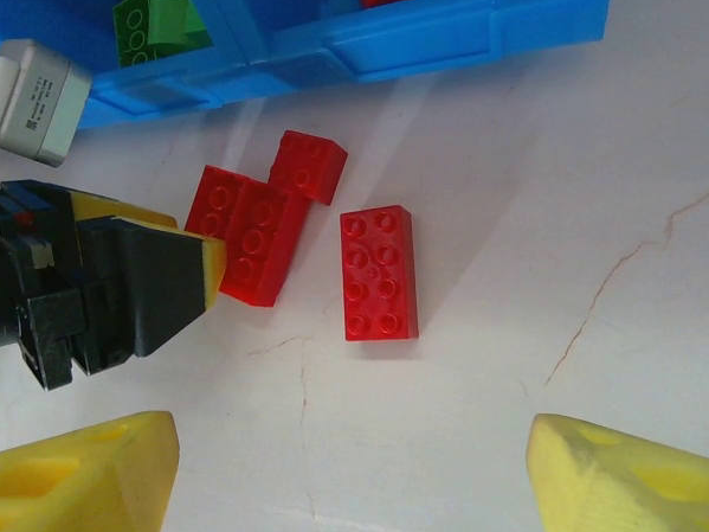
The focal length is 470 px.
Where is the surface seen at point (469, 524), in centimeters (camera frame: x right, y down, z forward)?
(5.2, 11.8, 21.1)

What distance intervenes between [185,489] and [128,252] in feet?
0.542

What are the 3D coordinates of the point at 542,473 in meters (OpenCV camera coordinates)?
(0.036, 0.040, 0.088)

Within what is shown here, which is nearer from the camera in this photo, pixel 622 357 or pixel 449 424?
pixel 622 357

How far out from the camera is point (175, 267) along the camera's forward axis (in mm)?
203

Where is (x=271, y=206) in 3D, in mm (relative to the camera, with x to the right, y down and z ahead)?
(-44, -31, 247)

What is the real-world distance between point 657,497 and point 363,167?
211mm

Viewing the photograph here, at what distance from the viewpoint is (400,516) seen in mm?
223

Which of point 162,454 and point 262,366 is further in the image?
point 262,366

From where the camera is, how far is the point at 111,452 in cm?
7.2

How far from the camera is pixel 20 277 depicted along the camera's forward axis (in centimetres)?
16.8

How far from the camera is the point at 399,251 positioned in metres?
0.218

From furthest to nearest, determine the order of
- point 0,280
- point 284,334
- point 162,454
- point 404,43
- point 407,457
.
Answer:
1. point 284,334
2. point 407,457
3. point 404,43
4. point 0,280
5. point 162,454

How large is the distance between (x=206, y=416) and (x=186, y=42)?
0.740 ft

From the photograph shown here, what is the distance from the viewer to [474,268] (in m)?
0.223

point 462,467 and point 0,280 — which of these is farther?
point 462,467

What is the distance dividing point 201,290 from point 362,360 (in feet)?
0.287

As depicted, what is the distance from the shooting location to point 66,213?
0.763 feet

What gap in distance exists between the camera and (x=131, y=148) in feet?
1.067

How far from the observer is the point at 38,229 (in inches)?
7.37

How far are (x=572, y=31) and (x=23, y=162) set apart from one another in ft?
1.332

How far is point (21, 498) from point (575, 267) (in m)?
0.206

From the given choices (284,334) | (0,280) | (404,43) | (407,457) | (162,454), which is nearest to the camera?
(162,454)
